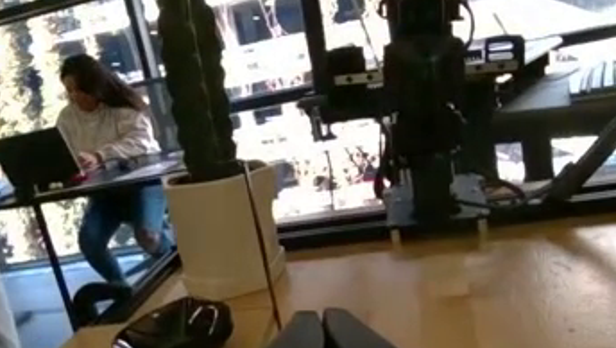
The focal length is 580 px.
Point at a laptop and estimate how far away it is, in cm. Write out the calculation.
Pixel: (34, 156)
Opposite edges: (30, 134), (42, 190)
Size in the image = √((42 − 30)² + (190 − 134)²) = 57 px
Real size ≈ 20.7 cm
Depth = focal length × real size ÷ size in the image = 580 × 20.7 ÷ 57 = 210.6 cm
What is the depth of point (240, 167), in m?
0.66
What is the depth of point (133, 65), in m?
3.19
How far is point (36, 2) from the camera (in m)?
3.18
